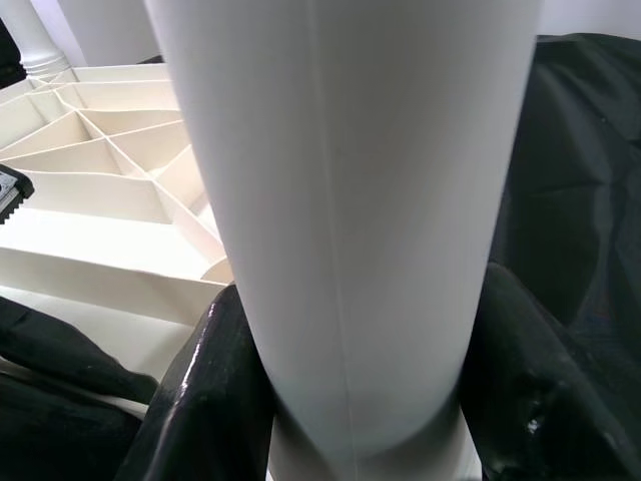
(1) depth of the spot at (129, 234)
Solution: 298 millimeters
(2) How far does the spot at (276, 447) sit from the spot at (468, 122)?
Solution: 61 millimeters
(3) What distance separates the spot at (229, 386) from the spot at (129, 234)?
Solution: 277 millimeters
(4) Need to know the nearer one: the spot at (229, 386) or the spot at (75, 108).
Solution: the spot at (229, 386)
(5) What's the depth to the spot at (468, 122)?
Solution: 49 millimeters
(6) Compare the depth of the spot at (587, 309) and the spot at (276, 447). Which is farther?
Solution: the spot at (587, 309)
(7) Find the distance between the spot at (251, 340) and the camera.
Solution: 62 millimeters
